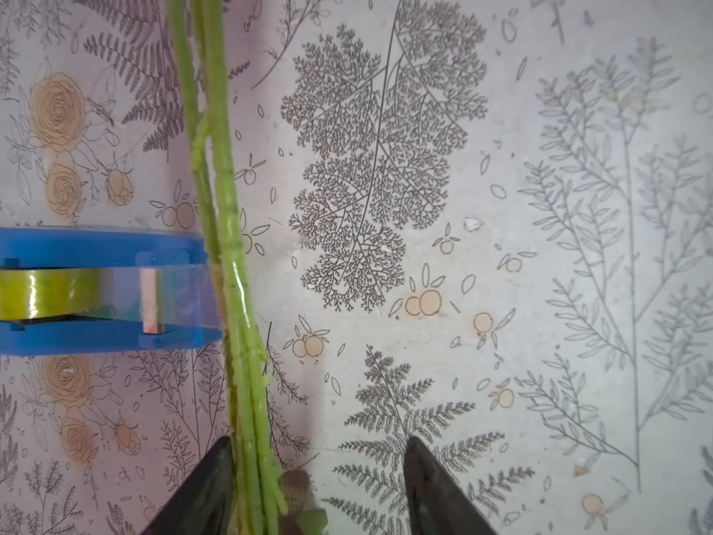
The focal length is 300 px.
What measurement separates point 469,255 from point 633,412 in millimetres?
88

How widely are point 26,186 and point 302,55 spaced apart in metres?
0.172

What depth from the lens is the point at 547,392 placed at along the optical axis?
0.136 metres

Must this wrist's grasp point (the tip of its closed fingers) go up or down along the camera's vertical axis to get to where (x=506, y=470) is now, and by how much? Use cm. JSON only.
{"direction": "down", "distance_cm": 3.1}

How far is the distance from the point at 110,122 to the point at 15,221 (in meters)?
0.086

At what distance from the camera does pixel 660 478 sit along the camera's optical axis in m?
0.134

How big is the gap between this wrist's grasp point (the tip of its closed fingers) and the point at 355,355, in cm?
5.2

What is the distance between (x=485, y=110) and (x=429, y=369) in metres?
0.105

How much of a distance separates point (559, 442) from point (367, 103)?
0.524 ft

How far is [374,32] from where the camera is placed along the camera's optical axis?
0.435ft

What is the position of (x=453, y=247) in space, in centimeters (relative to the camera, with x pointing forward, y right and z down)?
(13.5, 4.1, -0.8)

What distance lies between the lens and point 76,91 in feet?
0.483

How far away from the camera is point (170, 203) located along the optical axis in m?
0.146

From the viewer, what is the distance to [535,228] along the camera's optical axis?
132 mm

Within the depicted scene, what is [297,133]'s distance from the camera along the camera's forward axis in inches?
5.43

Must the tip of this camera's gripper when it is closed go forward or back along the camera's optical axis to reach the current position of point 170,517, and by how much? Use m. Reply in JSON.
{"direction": "back", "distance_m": 0.039}

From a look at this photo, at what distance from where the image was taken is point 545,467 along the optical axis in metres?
0.138

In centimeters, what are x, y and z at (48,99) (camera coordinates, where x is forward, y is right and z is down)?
(14.9, -16.9, -8.7)

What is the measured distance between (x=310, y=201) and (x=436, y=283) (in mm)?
67

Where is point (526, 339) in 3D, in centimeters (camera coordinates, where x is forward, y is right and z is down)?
(13.5, 7.1, 2.9)

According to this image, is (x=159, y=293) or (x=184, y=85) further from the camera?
(x=184, y=85)

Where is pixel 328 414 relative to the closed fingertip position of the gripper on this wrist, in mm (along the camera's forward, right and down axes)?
(52, -4, 15)

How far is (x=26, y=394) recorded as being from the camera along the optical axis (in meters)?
0.165

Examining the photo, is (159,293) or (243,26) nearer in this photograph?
(159,293)
